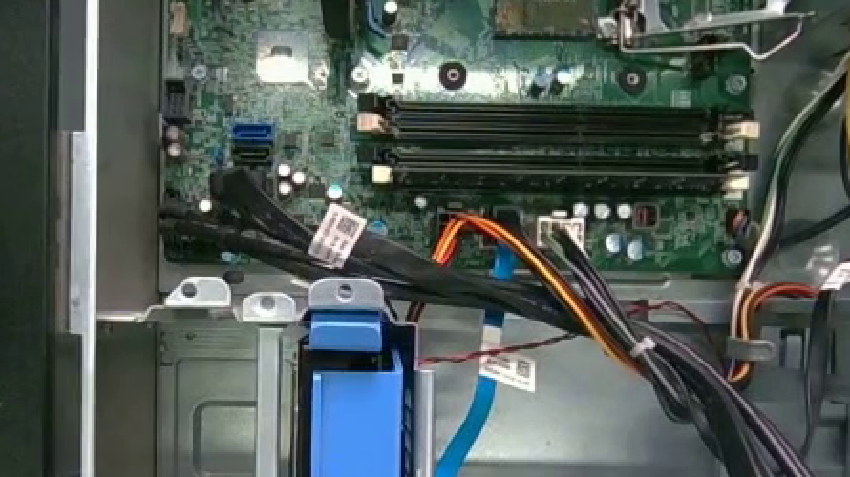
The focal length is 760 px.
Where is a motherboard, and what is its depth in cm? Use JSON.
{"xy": [388, 37], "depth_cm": 31.6}
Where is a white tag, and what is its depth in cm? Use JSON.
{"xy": [340, 228], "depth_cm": 24.4}
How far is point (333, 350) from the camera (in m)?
0.178
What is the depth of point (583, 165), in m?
0.304
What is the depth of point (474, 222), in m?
0.284
